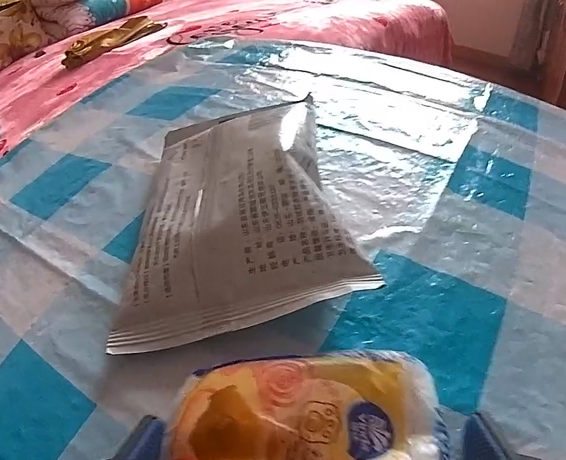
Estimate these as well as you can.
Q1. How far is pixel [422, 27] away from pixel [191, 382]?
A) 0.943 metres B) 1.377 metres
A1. B) 1.377 metres

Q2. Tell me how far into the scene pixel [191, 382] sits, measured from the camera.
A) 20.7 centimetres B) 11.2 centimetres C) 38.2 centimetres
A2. B) 11.2 centimetres

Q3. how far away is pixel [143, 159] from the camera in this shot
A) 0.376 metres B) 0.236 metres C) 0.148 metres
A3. B) 0.236 metres

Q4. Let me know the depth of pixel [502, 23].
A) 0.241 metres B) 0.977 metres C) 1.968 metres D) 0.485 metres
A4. C) 1.968 metres

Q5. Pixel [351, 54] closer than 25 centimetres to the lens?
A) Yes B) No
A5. B) No

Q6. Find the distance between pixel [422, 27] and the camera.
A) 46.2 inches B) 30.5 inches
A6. A) 46.2 inches

